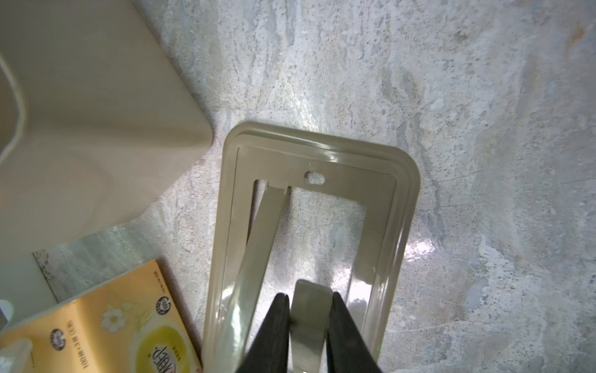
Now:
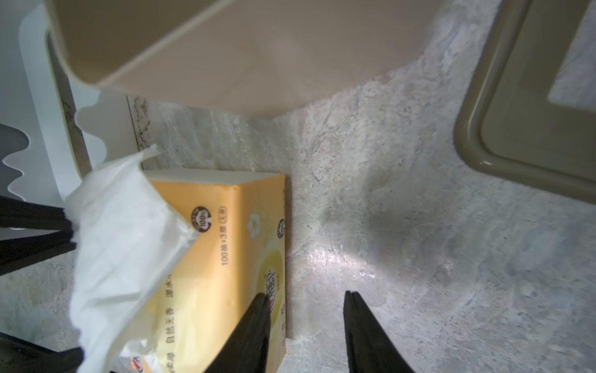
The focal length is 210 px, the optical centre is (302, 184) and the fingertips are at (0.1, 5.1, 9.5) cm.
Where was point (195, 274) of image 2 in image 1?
out of view
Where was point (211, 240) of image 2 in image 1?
[69, 352]
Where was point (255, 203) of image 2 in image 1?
[109, 302]
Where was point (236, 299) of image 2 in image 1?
out of view
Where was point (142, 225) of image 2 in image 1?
out of view
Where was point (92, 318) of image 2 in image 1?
out of view
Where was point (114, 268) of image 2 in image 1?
out of view
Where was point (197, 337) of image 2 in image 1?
out of view
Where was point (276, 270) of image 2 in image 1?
[169, 343]
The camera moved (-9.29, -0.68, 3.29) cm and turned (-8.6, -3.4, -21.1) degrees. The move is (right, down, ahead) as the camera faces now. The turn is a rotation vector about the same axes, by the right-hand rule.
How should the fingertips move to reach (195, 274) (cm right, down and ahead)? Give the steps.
Same point in image 1: out of view, so can't triangulate
Estimated depth ≈ 10.1 cm
Right of the camera ≈ -5.2 cm
Down from the camera ≈ 4.0 cm
Offset = (right, down, depth) − fingertips = (-5.2, 4.0, 10.1) − (0.1, 5.1, 9.5) = (-5.3, -1.1, 0.6) cm
Between the fingers? no
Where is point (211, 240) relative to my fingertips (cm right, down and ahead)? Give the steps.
Same point in image 1: (69, 352)
Lens distortion: small
Corrected for the turn = (69, 352) rotated by (8.6, 3.4, 21.1) degrees = (76, 221)
Parallax in x = 76 − 211 = -135 px
Pixels from centre = 76 − 302 = -226 px
Depth = (focal length × move right − pixels from centre × move ahead) ÷ parallax = (210 × (-9.29) − (-226) × 3.29) ÷ (-135) = (-1950.9 − (-743.54)) ÷ (-135) = -1207.36 ÷ (-135) = 8.9 cm
Right of the camera ≈ -3.9 cm
Down from the camera ≈ 2.2 cm
Offset = (right, down, depth) − fingertips = (-3.9, 2.2, 8.9) − (0.1, 5.1, 9.5) = (-4.0, -2.9, -0.6) cm
Between the fingers? no
